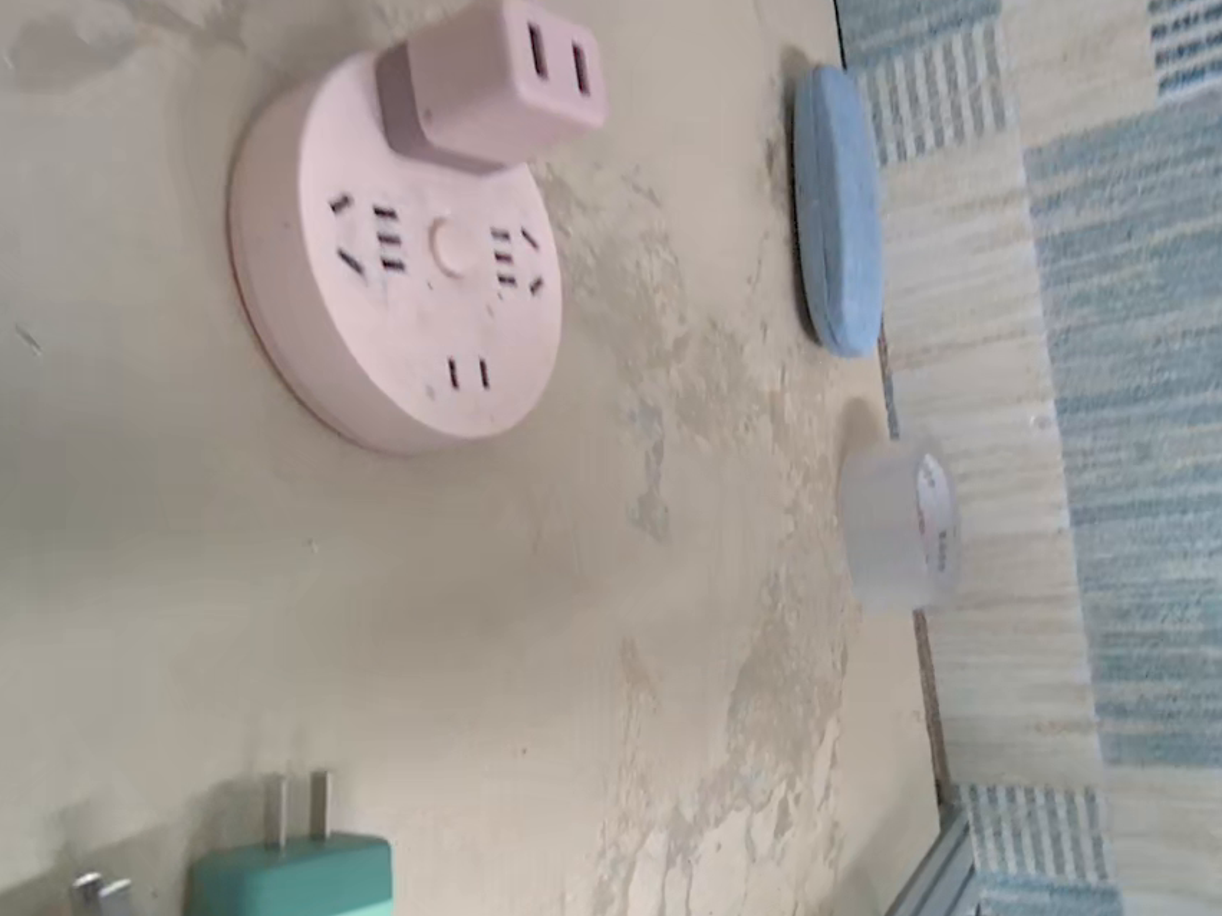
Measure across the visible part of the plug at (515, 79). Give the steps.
Real size ≈ 5.7 cm
Edge pixels: (384, 106), (600, 63)
Apparent size = √((600 - 384)² + (106 - 63)²) = 220 px
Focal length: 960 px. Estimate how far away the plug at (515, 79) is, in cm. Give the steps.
Distance = focal length · real size / apparent size = 960 · 5.7 / 220 = 24.9 cm
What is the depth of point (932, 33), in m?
0.67
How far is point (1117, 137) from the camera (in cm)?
61.3
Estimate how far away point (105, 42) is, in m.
0.22
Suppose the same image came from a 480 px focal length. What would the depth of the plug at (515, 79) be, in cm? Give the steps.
Distance = focal length · real size / apparent size = 480 · 5.7 / 220 = 12.4 cm
